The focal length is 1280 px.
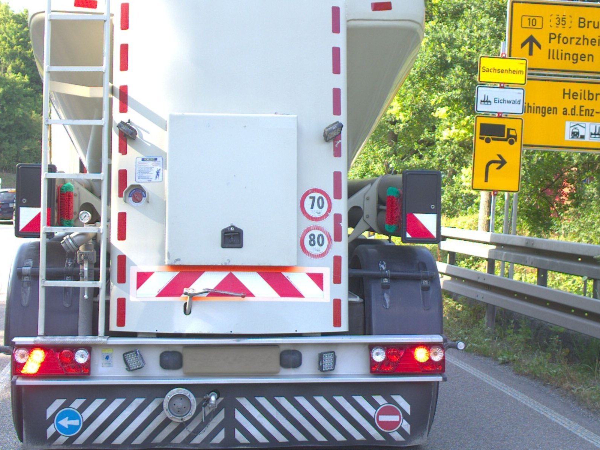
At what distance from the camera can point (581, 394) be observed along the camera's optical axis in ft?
32.6

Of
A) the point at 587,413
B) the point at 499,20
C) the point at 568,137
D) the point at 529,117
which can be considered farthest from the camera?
the point at 499,20

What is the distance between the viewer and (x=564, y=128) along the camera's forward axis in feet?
58.0

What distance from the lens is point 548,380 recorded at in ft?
35.3

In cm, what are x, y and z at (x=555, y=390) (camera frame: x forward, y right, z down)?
(1043, 206, 133)

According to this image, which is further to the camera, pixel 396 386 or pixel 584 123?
pixel 584 123

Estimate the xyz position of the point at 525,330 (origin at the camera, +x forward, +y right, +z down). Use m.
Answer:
(13.47, 2.35, 1.10)

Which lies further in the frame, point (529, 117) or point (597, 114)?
point (597, 114)

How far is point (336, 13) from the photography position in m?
7.10

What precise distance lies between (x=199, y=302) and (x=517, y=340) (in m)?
6.35

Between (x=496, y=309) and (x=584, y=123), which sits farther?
(x=584, y=123)

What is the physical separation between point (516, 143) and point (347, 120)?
8.35m

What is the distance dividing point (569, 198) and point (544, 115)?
1503cm

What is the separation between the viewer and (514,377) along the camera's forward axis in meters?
11.4

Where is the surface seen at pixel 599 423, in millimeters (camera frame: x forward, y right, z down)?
(9023, 2091, 1374)

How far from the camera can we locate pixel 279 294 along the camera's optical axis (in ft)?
23.4

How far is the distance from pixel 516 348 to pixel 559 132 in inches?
245

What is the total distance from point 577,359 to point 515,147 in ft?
14.3

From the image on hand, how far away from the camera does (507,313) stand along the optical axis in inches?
539

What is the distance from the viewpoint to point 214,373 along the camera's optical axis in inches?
280

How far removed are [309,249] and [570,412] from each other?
324 centimetres

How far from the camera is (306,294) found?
282 inches

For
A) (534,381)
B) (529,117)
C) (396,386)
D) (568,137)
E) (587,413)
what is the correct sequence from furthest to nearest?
1. (568,137)
2. (529,117)
3. (534,381)
4. (587,413)
5. (396,386)
